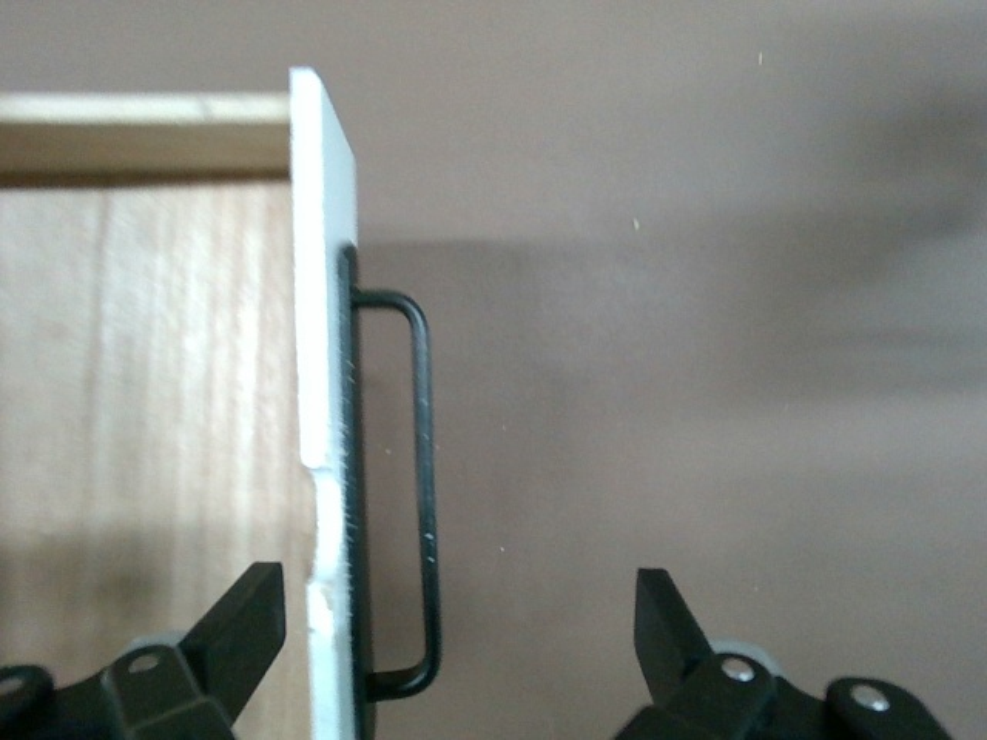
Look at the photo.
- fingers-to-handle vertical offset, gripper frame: 5.6 cm down
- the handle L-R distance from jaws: 3.0 cm to the left
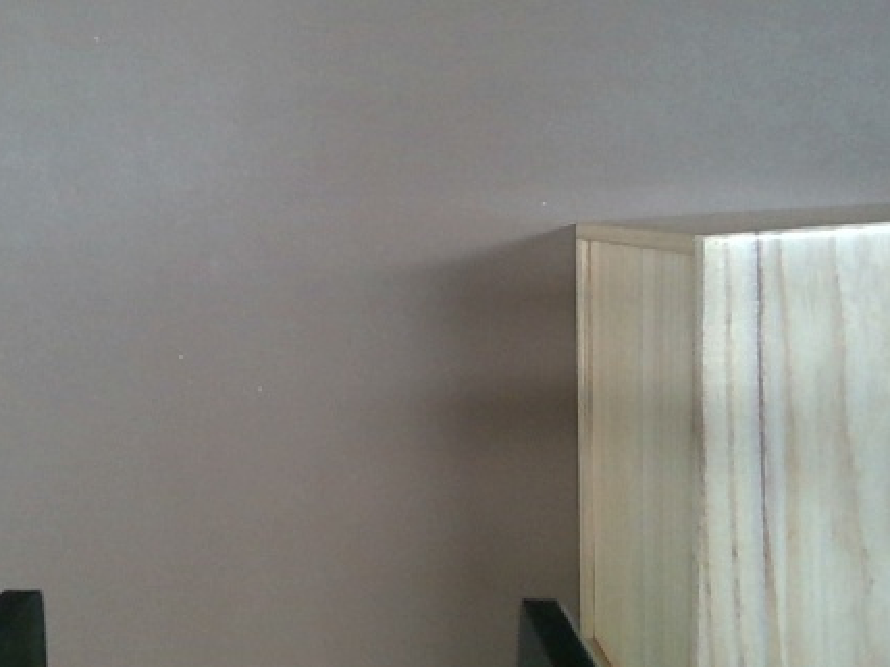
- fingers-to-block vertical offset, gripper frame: 2.6 cm up
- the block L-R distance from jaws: 24.5 cm to the right
